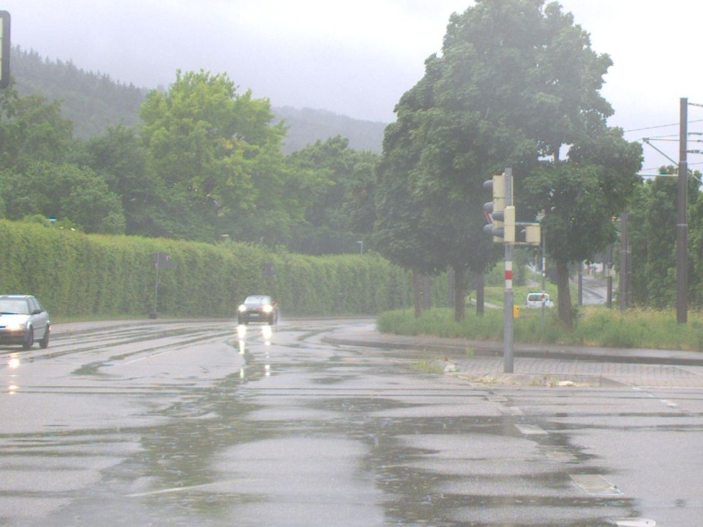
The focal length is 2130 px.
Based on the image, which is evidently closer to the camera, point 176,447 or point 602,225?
point 176,447

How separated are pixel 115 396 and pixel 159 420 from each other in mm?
4714

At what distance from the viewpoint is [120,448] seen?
18815 millimetres

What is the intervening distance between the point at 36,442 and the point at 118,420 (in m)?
3.03

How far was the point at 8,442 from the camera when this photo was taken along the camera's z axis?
1922 cm

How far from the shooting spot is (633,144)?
2088 inches

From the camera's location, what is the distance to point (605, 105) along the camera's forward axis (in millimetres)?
53727

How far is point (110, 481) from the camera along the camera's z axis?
621 inches

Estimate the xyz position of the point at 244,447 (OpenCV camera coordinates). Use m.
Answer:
(-0.95, 1.63, 18.97)

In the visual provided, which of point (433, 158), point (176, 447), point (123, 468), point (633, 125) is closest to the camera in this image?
point (123, 468)

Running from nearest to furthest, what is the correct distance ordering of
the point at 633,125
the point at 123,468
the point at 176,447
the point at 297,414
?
the point at 123,468, the point at 176,447, the point at 297,414, the point at 633,125

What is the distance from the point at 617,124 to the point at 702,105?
10.8 metres

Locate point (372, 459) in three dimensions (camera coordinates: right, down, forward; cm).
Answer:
(18, 164, 1791)

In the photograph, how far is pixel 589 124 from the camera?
52249 mm

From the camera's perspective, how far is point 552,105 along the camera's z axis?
5228 centimetres

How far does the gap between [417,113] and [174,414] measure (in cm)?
4164

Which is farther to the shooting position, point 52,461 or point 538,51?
point 538,51

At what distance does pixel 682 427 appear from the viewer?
71.9 feet

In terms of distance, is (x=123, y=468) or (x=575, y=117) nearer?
(x=123, y=468)

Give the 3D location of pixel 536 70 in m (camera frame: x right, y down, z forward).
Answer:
(4.58, -4.75, 52.77)

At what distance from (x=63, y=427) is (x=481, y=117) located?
107 feet

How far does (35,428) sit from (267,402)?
543 cm

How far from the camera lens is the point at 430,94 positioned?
212 feet
